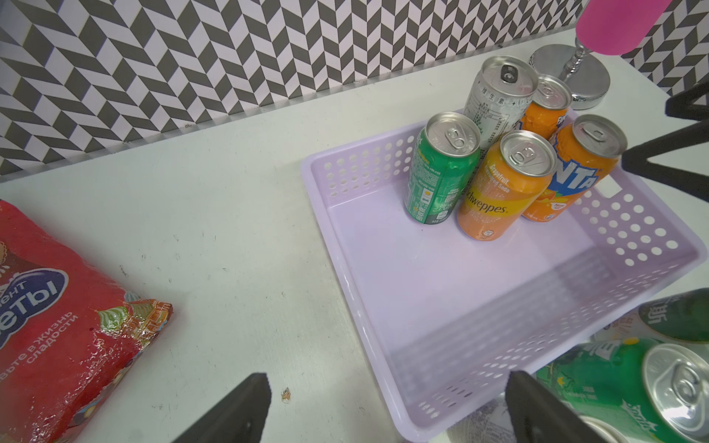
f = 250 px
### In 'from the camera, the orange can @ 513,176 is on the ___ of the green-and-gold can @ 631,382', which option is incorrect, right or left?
Right

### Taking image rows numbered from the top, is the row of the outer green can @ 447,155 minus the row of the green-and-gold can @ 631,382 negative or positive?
Negative

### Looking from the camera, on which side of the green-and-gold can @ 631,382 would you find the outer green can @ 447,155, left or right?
Left

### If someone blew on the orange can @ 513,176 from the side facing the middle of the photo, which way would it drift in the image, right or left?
Right

